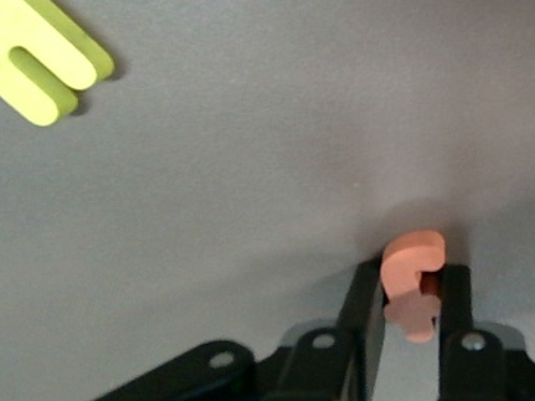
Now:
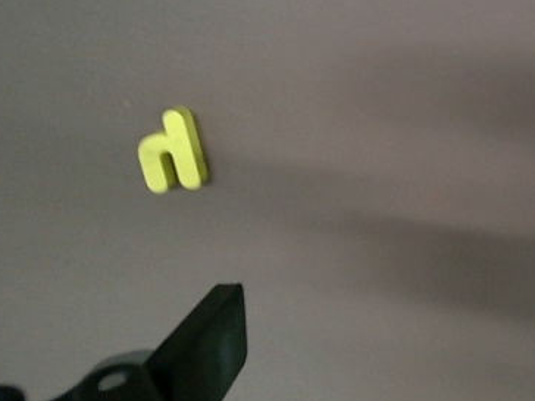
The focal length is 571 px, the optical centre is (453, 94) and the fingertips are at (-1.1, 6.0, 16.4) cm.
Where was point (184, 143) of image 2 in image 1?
[37, 24]
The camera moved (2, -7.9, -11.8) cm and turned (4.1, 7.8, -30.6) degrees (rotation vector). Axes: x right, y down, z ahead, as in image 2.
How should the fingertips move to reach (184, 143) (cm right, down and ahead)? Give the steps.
Same point in image 1: (37, 24)
Lens distortion: small
Without the rotation = (37, 24) rotated by (-4.1, -7.8, 30.6) degrees = (14, -182)
Parallax in y = -182 − 143 = -325 px
Pixels from centre = -182 − 94 = -276 px
Depth = (focal length × move down − pixels from centre × move ahead) ÷ parallax = (571 × (-7.9) − (-276) × (-11.8)) ÷ (-325) = (-4510.9 − 3256.8) ÷ (-325) = -7767.7 ÷ (-325) = 23.9 cm
Right of the camera = (x − centre x) × depth ÷ focal length = (184 − 453) × 23.9 ÷ 571 = -11.3 cm
Down from the camera = (y − centre y) × depth ÷ focal length = (143 − 94) × 23.9 ÷ 571 = 2.1 cm
From the fingertips = (right, down, depth) − fingertips = (-11.3, 2.1, 23.9) − (-1.1, 6.0, 16.4) = (-10.2, -3.9, 7.5) cm
If I closed now, would that point be between the fingertips? no
